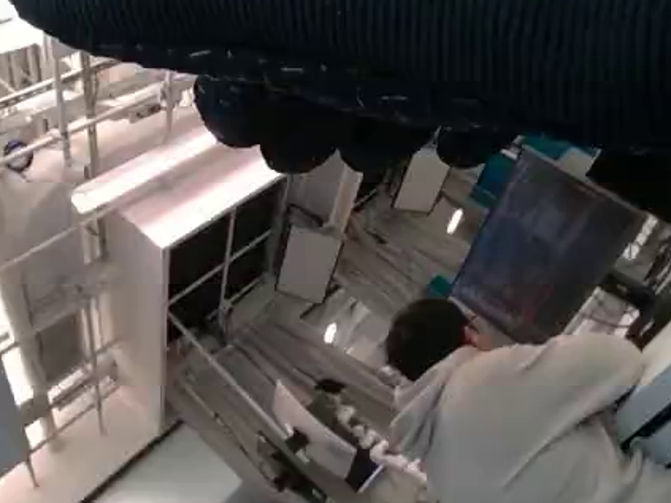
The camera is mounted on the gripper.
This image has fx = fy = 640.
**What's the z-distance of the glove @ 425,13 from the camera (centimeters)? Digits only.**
5.9

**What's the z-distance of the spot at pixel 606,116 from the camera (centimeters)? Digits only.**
5.8

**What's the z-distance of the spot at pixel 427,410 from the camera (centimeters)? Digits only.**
101.5

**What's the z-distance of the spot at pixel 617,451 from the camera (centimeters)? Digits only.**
93.6

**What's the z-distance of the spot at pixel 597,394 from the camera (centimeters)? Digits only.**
91.4

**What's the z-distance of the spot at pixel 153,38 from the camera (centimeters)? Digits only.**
7.3

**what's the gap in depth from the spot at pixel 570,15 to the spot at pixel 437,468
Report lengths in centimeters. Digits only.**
93.9

